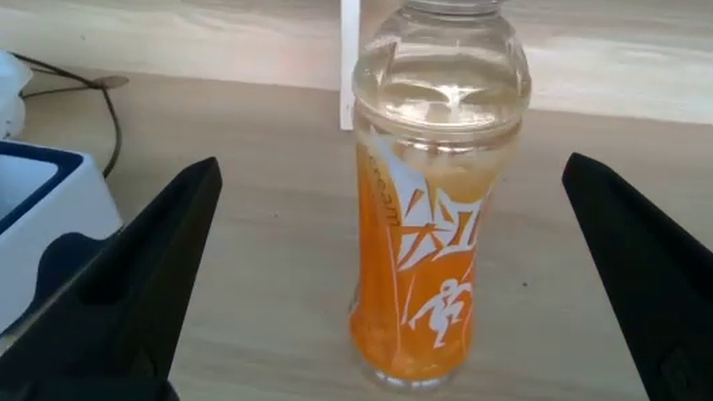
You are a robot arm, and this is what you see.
From where this photo was taken, how far away is the surface at (252, 30), in inches? Digits only.

22.2

Identify the one closer to the camera: the surface at (626, 138) or the surface at (157, 88).

surface at (626, 138)

What distance separates the surface at (330, 33) from the camera, in inches? Digits only.

21.4

Depth of the surface at (283, 128) from the viewer, in inches? Digits only.

19.7

Find the depth of the surface at (109, 77). Measure in inches. Digits only.

24.1

If you stretched a string from the surface at (109, 77) straight to the surface at (330, 33), how long would it be, in inches? Digits only.

12.5

the depth at the surface at (227, 160), in inches? Digits only.

17.4

